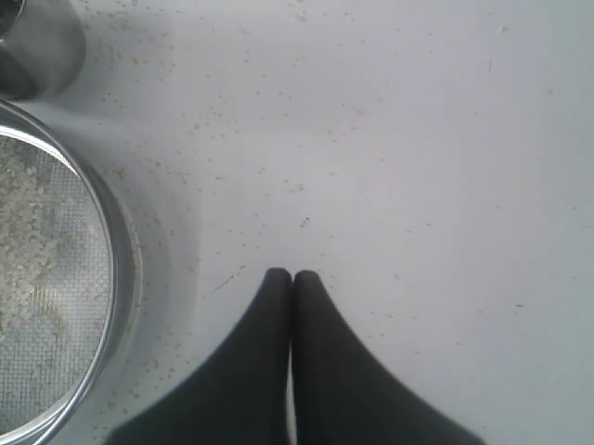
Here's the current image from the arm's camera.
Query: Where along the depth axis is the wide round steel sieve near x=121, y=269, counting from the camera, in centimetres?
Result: 27.1 cm.
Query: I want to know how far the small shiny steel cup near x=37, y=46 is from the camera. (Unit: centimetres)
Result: 25.8 cm.
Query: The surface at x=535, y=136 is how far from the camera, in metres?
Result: 0.307 m.
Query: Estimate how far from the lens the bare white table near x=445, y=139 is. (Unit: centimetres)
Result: 30.6 cm.
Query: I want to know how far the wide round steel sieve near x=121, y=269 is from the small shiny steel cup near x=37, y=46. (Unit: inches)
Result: 5.3 in.
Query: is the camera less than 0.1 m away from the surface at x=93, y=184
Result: Nope.
